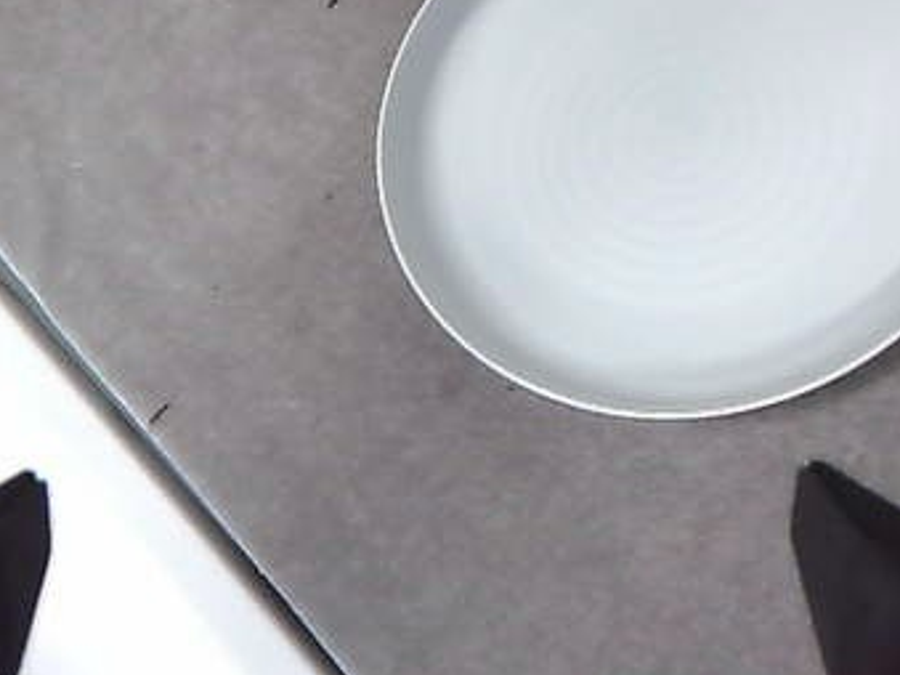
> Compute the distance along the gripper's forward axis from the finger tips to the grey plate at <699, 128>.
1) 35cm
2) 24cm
2) 24cm
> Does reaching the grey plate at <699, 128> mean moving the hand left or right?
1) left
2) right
2) right
